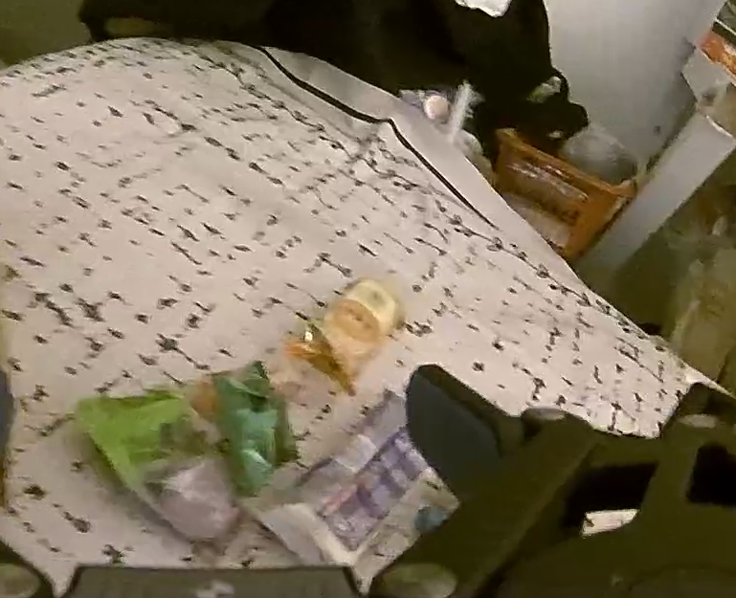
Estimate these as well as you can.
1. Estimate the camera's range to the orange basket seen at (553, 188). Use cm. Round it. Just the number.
64
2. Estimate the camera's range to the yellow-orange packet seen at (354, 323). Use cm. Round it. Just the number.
40
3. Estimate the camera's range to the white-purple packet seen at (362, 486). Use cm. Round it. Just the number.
31
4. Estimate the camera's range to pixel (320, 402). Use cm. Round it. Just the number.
38
